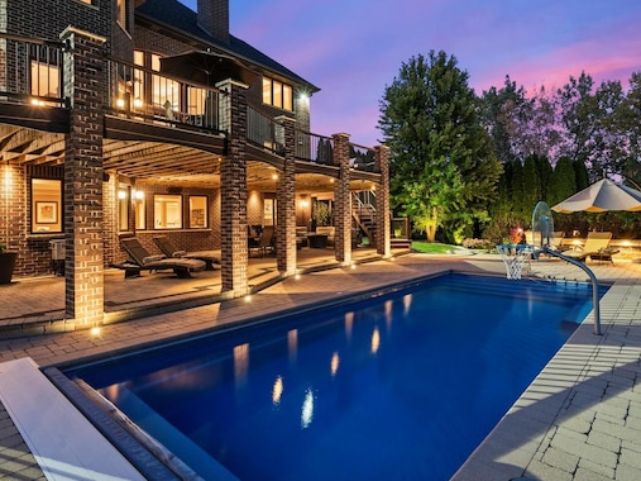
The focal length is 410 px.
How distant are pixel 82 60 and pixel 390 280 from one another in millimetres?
9087

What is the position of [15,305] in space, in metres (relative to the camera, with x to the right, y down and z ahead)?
(-5.71, 1.22, 7.75)

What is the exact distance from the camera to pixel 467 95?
71.5 ft

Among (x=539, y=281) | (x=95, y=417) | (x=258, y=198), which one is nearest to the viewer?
(x=95, y=417)

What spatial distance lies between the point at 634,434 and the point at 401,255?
54.6 feet

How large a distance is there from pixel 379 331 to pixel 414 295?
145 inches

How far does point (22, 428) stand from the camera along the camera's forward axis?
3573 mm

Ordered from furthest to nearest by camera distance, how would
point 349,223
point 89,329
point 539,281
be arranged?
point 349,223, point 539,281, point 89,329

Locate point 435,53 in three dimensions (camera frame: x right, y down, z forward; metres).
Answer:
(6.14, -9.93, 22.06)

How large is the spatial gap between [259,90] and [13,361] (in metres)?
17.1

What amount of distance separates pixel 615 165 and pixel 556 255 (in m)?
30.5

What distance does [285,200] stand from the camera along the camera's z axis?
1275cm

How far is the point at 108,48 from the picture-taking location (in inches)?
470

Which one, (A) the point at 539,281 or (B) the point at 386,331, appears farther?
(A) the point at 539,281

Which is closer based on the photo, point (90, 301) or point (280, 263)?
point (90, 301)

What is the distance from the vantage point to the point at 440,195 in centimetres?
2140

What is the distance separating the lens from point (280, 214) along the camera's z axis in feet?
41.7

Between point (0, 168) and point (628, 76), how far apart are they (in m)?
35.8

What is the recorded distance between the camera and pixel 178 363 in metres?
6.17

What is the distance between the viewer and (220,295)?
9.29 meters

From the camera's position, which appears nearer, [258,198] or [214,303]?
[214,303]

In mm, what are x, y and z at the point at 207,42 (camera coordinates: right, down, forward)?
(-4699, -8269, 17364)

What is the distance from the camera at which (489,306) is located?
10.5 m
